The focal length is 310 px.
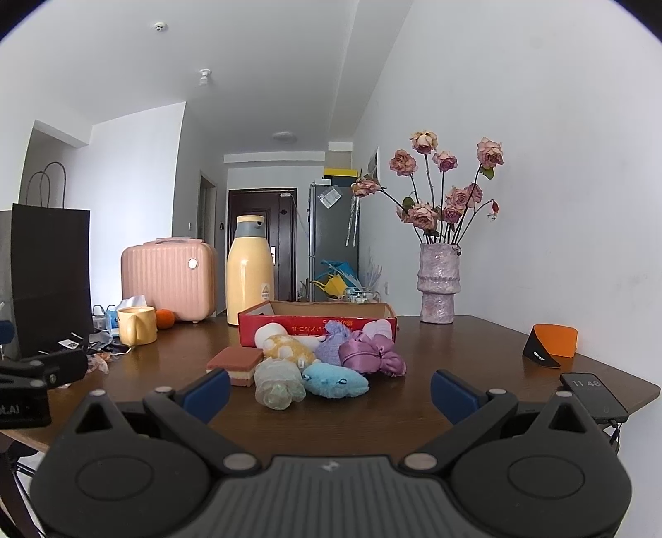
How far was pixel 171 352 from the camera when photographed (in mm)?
565

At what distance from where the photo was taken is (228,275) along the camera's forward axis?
852 millimetres

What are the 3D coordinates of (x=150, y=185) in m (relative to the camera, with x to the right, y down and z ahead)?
(-1.917, -1.169, 2.677)

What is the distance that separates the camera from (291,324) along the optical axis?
0.608m

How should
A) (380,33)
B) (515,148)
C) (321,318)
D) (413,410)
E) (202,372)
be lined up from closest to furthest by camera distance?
(413,410)
(202,372)
(321,318)
(515,148)
(380,33)

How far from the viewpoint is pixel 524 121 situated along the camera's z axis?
657 mm

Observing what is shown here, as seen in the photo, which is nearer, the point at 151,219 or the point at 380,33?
the point at 380,33

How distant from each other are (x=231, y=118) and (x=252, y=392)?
12.478ft

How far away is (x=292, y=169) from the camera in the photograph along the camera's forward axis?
488.6cm

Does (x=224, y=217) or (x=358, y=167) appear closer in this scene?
(x=358, y=167)

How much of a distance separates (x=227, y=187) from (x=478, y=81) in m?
4.752

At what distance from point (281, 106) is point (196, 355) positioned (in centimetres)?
332.8

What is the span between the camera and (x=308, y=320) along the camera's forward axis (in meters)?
0.611

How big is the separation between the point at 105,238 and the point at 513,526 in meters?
3.723

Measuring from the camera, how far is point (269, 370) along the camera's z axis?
369 millimetres

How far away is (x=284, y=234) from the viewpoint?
504.3cm

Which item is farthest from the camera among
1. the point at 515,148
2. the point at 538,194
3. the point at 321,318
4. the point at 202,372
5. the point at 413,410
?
the point at 515,148

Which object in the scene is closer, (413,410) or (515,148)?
(413,410)

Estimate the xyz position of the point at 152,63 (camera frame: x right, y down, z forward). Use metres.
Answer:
(-1.577, -2.039, 1.742)

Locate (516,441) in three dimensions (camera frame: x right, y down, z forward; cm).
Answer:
(4.6, 3.6, 6.1)

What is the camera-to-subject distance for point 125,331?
0.567 meters

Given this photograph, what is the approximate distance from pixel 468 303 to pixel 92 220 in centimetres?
369.3

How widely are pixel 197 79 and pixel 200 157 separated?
4.223ft
